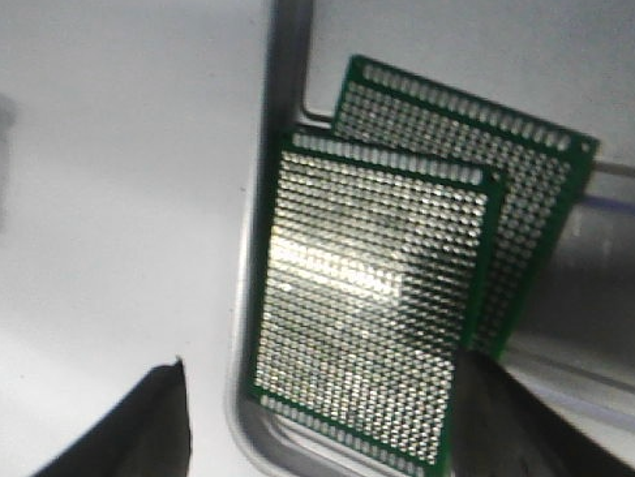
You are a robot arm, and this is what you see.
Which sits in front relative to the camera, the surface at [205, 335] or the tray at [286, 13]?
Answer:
tray at [286, 13]
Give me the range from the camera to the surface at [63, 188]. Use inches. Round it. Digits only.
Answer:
9
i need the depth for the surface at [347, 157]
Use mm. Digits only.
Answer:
162
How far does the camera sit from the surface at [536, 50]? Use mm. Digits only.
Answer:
136
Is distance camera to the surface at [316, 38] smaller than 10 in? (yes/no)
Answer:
yes
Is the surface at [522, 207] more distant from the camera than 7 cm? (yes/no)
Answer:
yes
